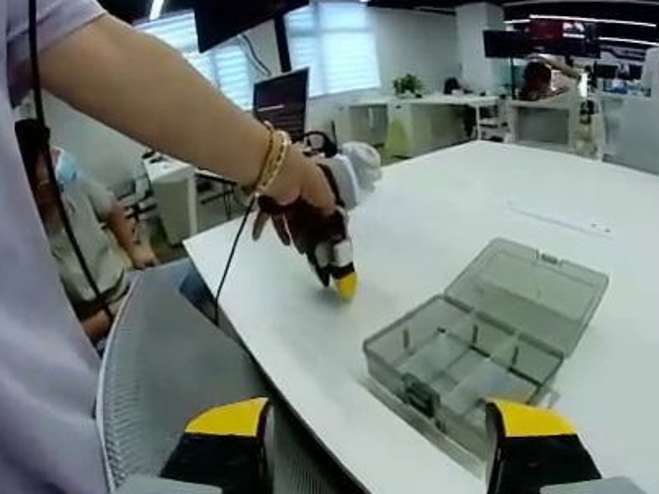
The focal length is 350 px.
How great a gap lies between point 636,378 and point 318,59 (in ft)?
17.486

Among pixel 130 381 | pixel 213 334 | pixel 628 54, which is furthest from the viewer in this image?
pixel 628 54

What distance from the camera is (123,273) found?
3.173 feet

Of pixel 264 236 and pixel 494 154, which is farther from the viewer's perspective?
pixel 494 154

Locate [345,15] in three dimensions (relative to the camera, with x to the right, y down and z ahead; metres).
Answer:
(0.155, -3.640, 4.543)

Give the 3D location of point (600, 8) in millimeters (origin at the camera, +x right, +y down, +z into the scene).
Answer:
(4209, -3954, 3220)

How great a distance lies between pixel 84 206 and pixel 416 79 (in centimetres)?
443.4

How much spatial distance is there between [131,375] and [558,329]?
1.226ft

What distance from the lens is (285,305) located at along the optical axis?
0.494 meters

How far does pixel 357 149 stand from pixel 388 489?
0.358m

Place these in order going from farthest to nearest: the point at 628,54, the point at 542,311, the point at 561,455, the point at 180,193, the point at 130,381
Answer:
the point at 628,54
the point at 180,193
the point at 542,311
the point at 130,381
the point at 561,455

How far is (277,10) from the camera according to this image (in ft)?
2.450

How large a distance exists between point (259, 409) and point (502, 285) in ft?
1.121

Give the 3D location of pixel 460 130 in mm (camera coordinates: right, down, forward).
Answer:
(1712, -1576, 4176)

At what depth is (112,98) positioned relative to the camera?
221 mm

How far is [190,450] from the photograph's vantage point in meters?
0.076

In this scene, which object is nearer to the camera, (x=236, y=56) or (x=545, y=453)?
(x=545, y=453)

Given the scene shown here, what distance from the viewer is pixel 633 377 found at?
23.6cm

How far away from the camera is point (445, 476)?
22.2 centimetres

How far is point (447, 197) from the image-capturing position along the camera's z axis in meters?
0.772

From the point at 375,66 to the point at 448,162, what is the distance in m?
4.768

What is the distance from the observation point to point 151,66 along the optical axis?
226 mm

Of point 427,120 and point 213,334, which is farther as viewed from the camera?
point 427,120
